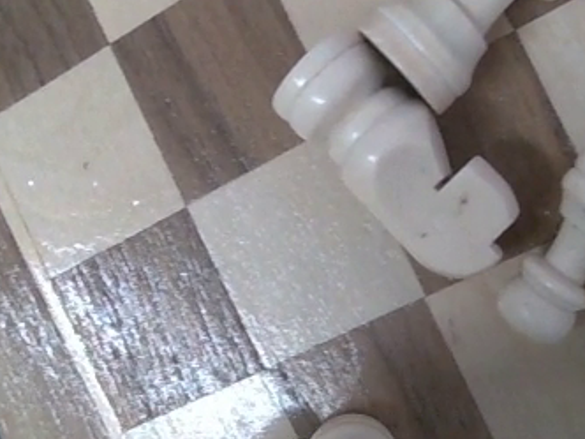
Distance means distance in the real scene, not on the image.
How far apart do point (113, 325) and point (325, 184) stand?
4.6 cm

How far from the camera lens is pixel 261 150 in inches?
4.49

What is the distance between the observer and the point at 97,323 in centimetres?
12.4

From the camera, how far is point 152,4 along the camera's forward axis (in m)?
0.118

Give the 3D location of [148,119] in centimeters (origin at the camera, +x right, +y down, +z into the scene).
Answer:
(-2.4, -1.7, 11.9)

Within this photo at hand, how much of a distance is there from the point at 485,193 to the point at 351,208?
26 mm

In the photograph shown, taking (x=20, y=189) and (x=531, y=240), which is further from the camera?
(x=20, y=189)

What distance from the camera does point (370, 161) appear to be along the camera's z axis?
3.65 inches

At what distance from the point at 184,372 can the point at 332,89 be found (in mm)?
57

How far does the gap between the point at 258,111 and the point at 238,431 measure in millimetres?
54

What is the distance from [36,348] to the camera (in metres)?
0.128

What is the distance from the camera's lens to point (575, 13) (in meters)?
0.099

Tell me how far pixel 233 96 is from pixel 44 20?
3.7cm

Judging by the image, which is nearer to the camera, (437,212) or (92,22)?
(437,212)

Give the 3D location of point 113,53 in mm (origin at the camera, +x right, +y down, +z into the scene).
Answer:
(-30, -28, 120)

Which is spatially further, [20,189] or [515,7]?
[20,189]

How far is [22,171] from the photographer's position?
0.126m

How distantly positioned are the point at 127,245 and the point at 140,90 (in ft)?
0.087

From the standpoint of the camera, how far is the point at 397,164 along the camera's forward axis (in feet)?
0.301

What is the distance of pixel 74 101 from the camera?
12.3 centimetres

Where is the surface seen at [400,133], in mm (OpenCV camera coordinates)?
(14, -11, 91)
